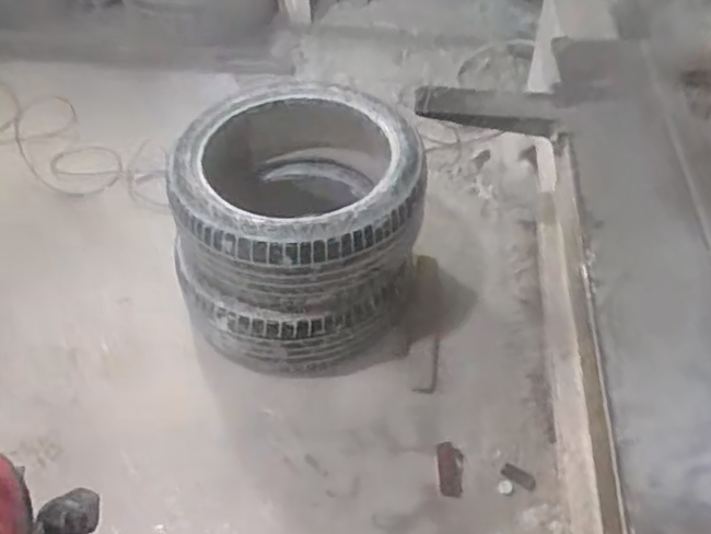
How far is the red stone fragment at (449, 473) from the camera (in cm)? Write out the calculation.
Edge pixels: (449, 441), (449, 497)
Actual size ≈ 13.1 cm
Size in pixels = 497 − 441 = 56 px
Focal length ≈ 670 px
Depth = focal length × actual size ÷ size in pixels = 670 × 13.1 ÷ 56 = 156.7 cm
